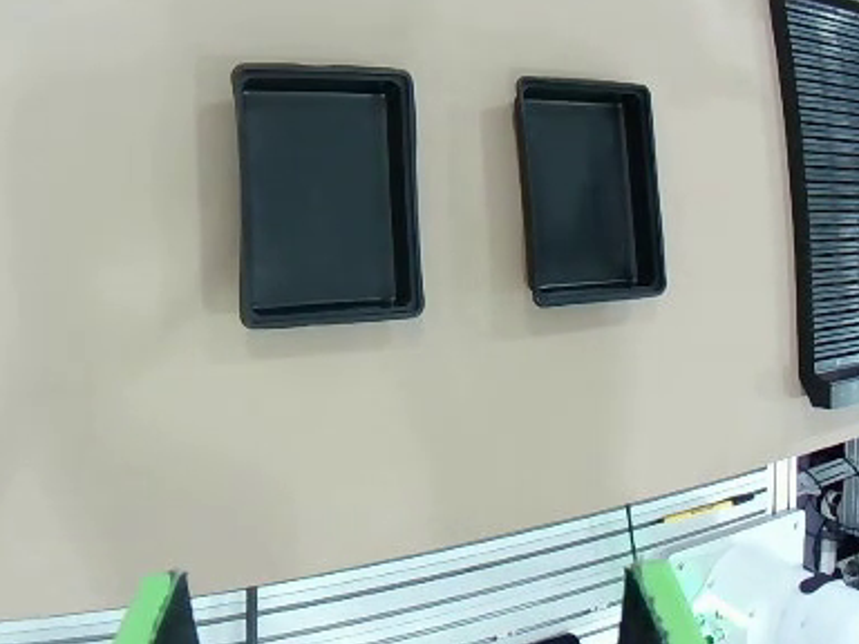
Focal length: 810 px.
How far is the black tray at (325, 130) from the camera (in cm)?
61.2
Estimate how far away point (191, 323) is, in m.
0.57
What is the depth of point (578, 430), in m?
0.70
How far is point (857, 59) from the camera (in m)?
0.79
